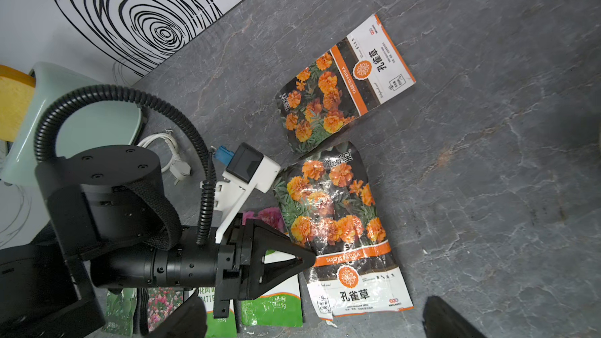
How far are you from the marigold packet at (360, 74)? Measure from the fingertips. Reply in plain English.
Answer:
The marigold packet at (360, 74) is located 26.8 centimeters from the end effector's fingertips.
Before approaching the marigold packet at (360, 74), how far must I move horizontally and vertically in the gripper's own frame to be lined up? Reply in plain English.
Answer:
To center the marigold packet at (360, 74) on the tool axis, the gripper moves 5.4 centimeters to the right and 6.9 centimeters up.
